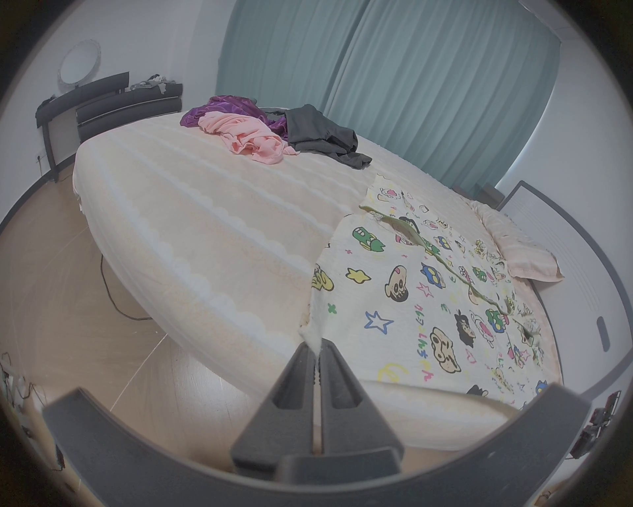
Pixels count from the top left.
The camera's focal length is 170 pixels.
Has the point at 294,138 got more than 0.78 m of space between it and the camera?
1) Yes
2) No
2
